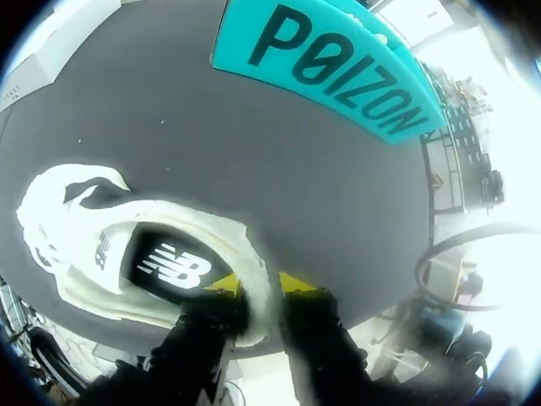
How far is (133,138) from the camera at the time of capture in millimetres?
159

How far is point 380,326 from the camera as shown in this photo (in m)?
1.42

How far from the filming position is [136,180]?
160 mm

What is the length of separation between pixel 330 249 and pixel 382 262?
15.4 cm

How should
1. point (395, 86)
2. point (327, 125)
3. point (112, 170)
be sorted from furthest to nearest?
point (327, 125) → point (395, 86) → point (112, 170)

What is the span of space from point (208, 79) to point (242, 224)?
0.20 meters

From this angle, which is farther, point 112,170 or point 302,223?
point 302,223

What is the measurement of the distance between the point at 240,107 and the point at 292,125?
76 mm

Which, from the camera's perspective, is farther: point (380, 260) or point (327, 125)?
point (380, 260)

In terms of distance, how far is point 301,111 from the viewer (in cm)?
25.1

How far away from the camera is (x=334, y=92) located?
233mm

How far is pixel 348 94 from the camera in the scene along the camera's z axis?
0.23 meters

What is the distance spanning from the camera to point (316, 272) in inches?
9.35

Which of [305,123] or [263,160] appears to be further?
[305,123]

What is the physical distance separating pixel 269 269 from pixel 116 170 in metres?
0.22

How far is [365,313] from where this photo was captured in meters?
0.28

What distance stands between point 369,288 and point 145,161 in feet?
1.33

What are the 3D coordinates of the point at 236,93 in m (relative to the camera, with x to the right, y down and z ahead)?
(-0.044, -0.147, 0.213)

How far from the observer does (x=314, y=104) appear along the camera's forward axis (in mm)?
263

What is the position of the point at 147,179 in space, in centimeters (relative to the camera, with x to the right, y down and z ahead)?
(-13.2, -2.6, 16.5)

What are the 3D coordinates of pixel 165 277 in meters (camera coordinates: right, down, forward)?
(-0.095, 0.068, 0.138)

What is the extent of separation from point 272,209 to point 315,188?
0.07 m

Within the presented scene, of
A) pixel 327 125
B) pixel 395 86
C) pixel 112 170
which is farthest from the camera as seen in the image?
pixel 327 125
